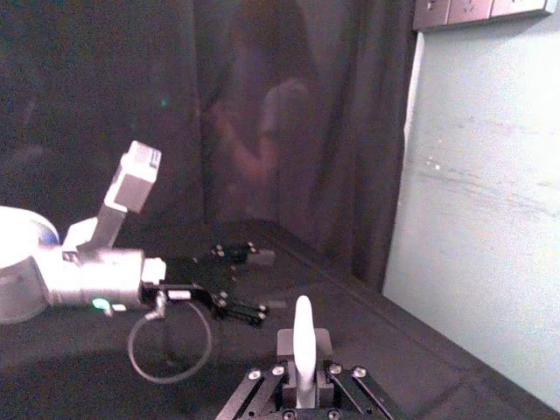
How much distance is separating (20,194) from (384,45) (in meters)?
0.840

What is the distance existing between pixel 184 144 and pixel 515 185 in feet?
2.241

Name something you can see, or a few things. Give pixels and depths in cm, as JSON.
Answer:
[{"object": "teal wall", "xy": [490, 220], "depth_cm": 71.1}, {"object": "dark curtain", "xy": [306, 131], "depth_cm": 84.1}]

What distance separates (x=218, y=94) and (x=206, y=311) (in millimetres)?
472

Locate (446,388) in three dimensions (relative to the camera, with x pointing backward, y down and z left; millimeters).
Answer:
(-401, 209, -196)

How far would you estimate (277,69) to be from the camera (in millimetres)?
773

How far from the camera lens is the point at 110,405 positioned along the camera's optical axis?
0.351m

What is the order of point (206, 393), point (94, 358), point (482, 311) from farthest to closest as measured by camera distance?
point (482, 311)
point (94, 358)
point (206, 393)

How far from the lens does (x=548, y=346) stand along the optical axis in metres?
0.647

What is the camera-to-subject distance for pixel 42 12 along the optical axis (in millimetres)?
594

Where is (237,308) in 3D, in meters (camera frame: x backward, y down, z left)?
(-0.355, 0.101, 0.043)

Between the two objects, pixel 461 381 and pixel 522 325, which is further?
pixel 522 325

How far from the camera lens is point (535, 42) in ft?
1.996

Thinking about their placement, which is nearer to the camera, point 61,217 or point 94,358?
point 94,358

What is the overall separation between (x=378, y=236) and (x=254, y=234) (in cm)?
33.1

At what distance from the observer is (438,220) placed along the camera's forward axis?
0.814 m

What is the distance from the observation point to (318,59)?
78.3 cm

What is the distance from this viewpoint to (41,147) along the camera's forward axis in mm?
664
